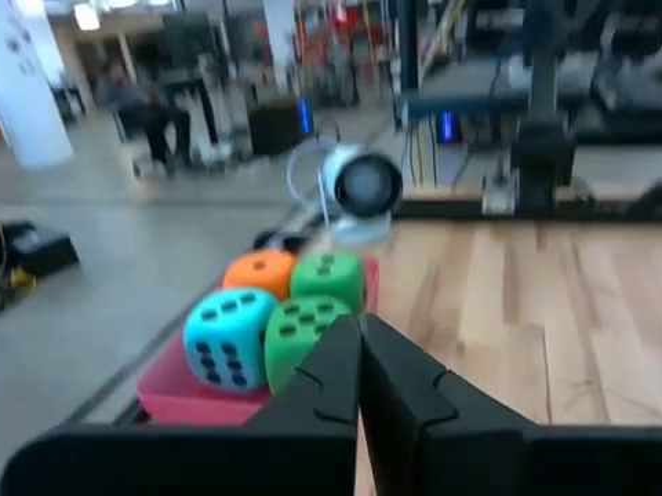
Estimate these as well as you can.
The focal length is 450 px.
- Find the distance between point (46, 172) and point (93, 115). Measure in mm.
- 1086 mm
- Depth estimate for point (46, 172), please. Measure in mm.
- 5241 mm
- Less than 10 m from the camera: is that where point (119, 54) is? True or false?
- true
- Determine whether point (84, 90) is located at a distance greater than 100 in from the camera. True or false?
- true
